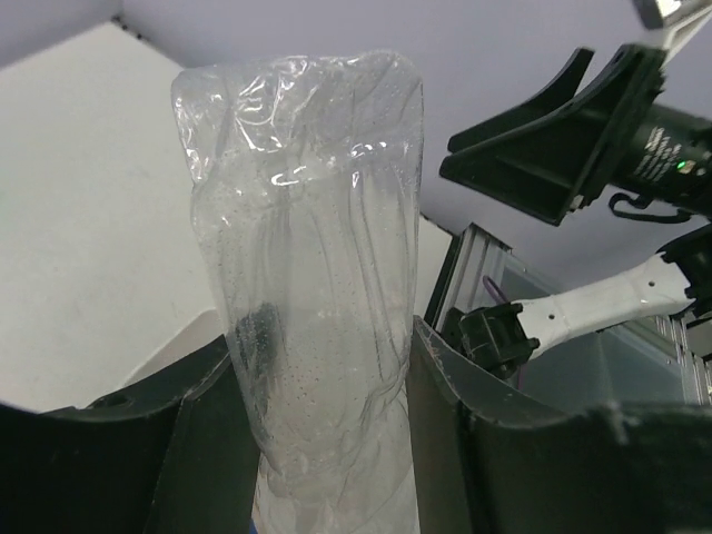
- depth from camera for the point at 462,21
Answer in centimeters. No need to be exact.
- roughly 59 centimeters
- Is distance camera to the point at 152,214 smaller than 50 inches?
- yes
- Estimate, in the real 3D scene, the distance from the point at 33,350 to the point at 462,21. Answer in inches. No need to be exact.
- roughly 26 inches
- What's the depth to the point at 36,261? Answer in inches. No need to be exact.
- roughly 19 inches
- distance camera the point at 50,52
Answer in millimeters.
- roughly 647 millimeters
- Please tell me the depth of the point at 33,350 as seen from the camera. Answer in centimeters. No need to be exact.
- roughly 44 centimeters
